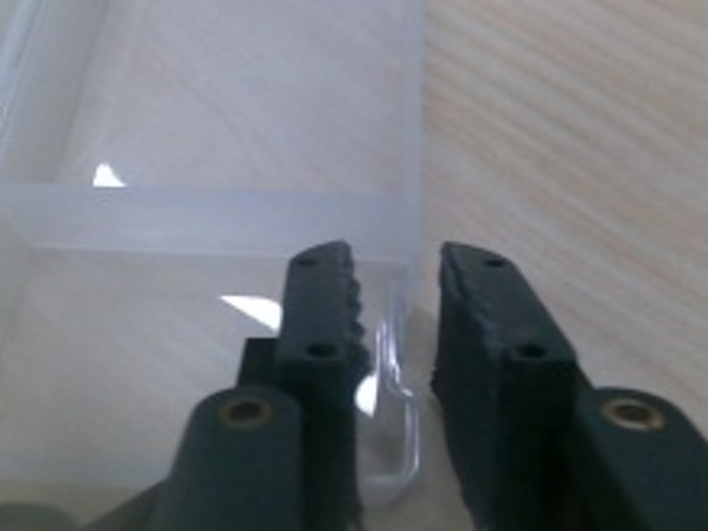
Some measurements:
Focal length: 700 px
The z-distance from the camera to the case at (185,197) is 4.7 in.
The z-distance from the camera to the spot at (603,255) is 4.9 in.
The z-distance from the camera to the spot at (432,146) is 5.4 in.
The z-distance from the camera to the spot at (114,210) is 4.6 in.
